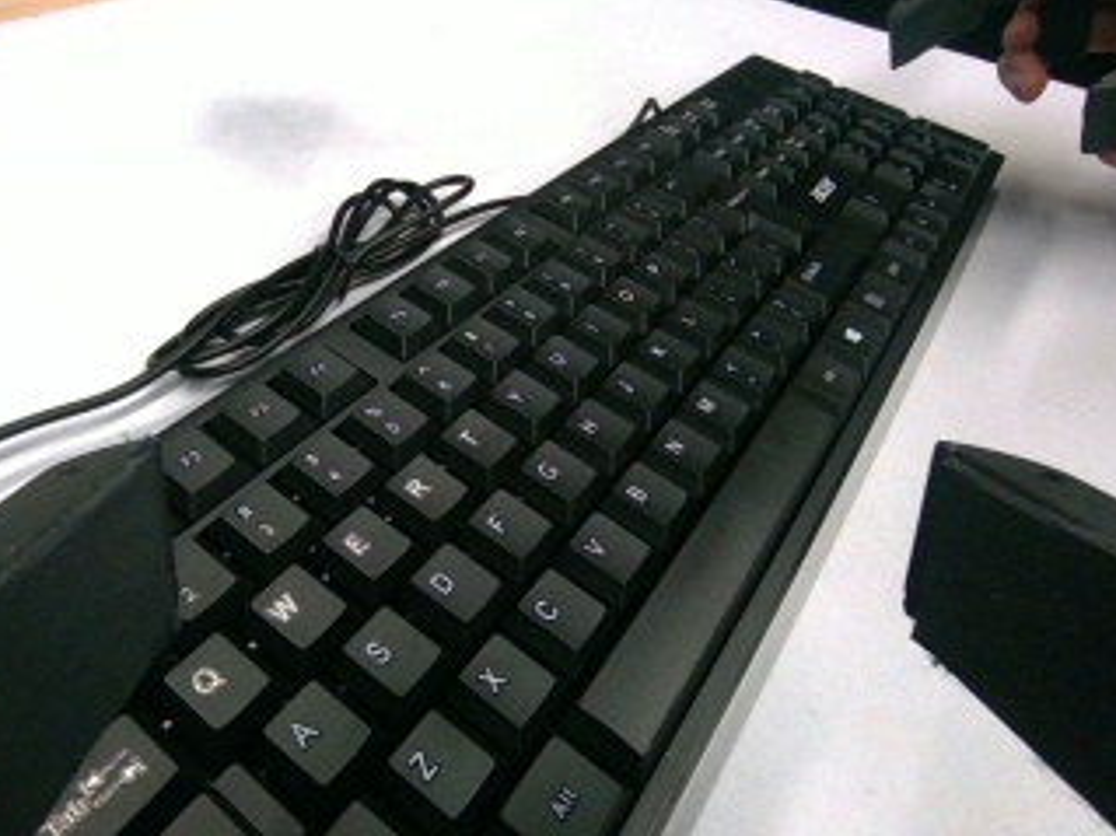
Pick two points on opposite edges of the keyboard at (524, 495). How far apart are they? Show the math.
Real size ≈ 12.8 cm
Edges: (267, 362), (767, 621)
Apparent size = sqrt((767 - 267)^2 + (621 - 362)^2) = 563 px
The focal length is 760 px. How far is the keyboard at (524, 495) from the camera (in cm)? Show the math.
Depth = focal length * real size / apparent size = 760 * 12.8 / 563 = 17.3 cm
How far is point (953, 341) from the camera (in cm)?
26.2
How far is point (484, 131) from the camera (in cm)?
32.9
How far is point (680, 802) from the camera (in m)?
0.145
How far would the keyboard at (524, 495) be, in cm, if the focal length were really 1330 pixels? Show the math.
Depth = focal length * real size / apparent size = 1330 * 12.8 / 563 = 30.2 cm
